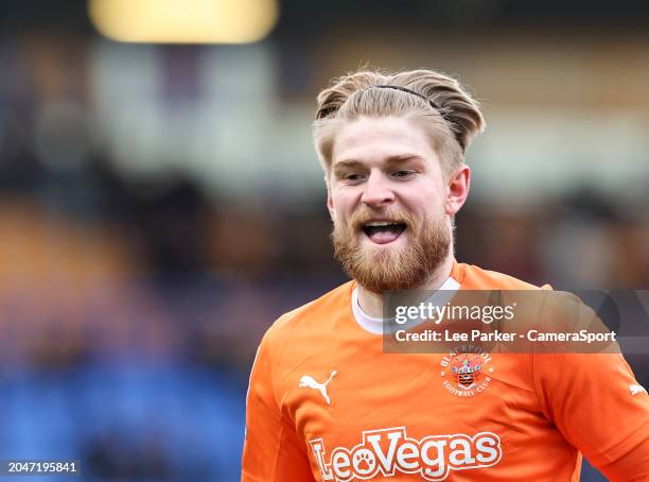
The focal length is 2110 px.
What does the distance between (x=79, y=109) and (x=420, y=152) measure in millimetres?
13246

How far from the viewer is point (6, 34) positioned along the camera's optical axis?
18937 mm

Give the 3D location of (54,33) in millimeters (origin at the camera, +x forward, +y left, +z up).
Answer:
(19219, 2457, 1888)

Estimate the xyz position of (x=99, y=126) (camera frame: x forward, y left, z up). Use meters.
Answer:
(18.12, 1.93, 0.98)

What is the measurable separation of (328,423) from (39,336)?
9.73 metres

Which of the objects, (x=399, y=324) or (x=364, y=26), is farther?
(x=364, y=26)

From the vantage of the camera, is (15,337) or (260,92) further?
(260,92)

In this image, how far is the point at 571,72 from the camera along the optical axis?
19.1 meters

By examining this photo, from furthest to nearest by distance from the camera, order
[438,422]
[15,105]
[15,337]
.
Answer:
[15,105] > [15,337] > [438,422]

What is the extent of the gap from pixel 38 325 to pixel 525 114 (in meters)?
5.66

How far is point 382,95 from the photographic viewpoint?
5.66 m

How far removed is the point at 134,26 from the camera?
19078 mm

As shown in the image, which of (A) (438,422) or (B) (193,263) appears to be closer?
(A) (438,422)

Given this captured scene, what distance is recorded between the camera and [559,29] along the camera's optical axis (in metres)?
19.2

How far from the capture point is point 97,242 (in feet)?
56.3

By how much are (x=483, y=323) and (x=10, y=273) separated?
11.4 metres

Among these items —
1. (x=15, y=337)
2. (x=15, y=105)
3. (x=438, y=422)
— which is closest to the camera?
(x=438, y=422)

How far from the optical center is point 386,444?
5.27m

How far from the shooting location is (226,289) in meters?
16.1

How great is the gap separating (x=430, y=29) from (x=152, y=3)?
2528 millimetres

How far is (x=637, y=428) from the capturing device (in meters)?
5.05

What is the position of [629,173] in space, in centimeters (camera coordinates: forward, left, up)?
(1789, -258, 57)

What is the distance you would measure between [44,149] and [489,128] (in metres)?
3.96
